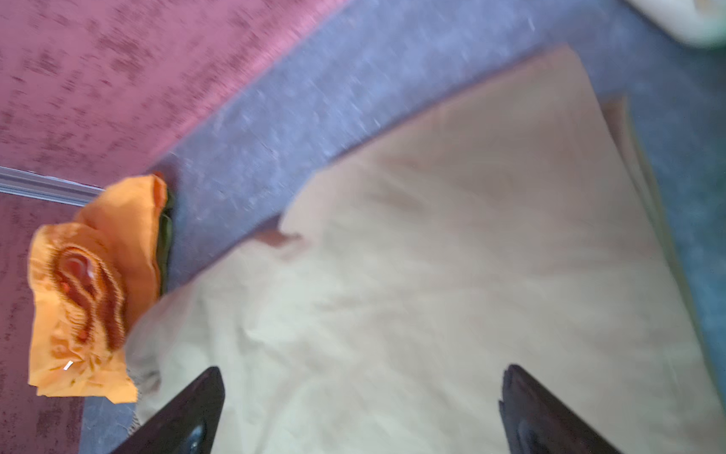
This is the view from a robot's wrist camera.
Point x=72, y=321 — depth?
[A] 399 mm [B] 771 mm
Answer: A
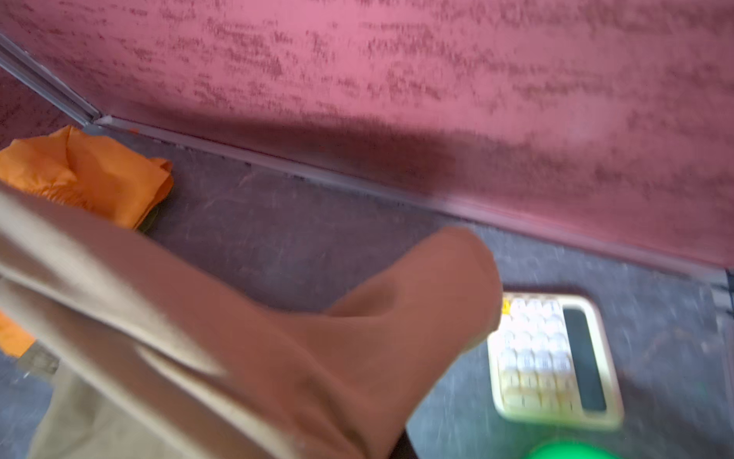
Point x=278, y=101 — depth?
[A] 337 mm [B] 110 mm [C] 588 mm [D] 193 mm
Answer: A
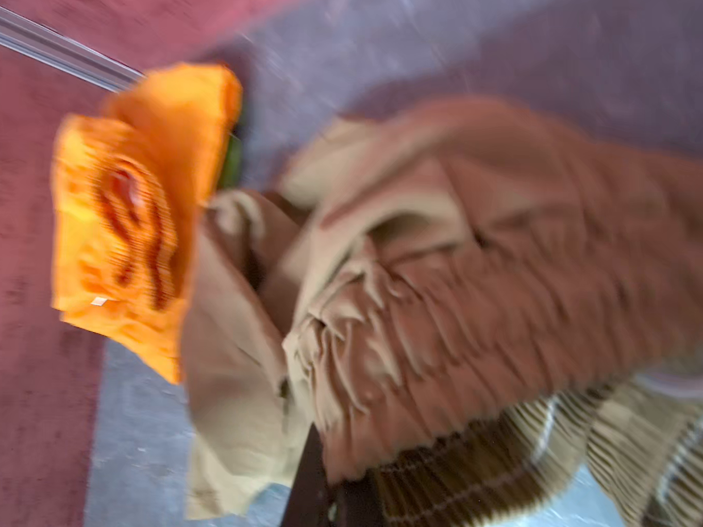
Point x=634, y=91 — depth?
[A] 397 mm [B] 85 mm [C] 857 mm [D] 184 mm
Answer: D
